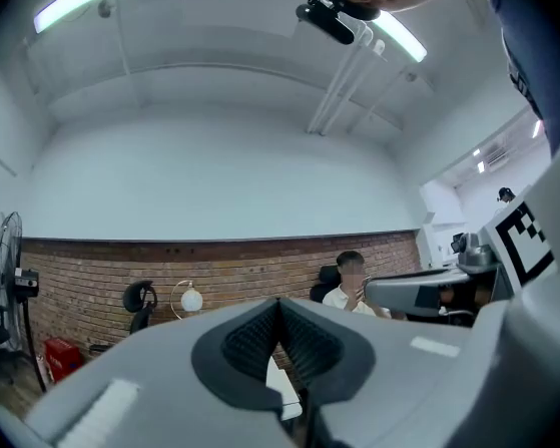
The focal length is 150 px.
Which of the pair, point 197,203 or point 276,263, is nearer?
point 197,203

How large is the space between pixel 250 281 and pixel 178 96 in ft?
7.255

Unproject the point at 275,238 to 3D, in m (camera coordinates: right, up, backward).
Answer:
(-0.032, -0.110, -1.172)

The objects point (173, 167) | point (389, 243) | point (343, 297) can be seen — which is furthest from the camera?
point (389, 243)

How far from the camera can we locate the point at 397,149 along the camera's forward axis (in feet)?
7.611

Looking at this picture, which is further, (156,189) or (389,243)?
(389,243)

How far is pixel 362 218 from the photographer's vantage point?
1.530 metres

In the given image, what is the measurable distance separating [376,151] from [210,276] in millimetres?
3027

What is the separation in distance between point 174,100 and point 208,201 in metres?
1.554

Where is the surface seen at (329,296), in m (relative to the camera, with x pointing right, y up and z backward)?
(0.362, -0.532, -1.021)

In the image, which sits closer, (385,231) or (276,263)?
(276,263)

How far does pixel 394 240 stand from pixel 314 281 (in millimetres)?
1433

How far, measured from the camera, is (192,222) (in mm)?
988

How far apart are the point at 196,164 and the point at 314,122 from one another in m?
1.436

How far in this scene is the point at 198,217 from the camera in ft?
3.326

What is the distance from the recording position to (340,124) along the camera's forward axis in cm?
207.3

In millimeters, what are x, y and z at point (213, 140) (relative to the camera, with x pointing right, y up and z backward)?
(-635, 804, -1276)

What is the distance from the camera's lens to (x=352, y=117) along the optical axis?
1.948 m

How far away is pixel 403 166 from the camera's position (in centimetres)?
223.8

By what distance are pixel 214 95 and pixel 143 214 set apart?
158.9cm

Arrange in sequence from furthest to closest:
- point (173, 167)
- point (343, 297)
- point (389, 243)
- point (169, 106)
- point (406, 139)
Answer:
point (406, 139), point (389, 243), point (169, 106), point (173, 167), point (343, 297)

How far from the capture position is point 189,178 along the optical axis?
3.554ft

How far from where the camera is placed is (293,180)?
1398 millimetres
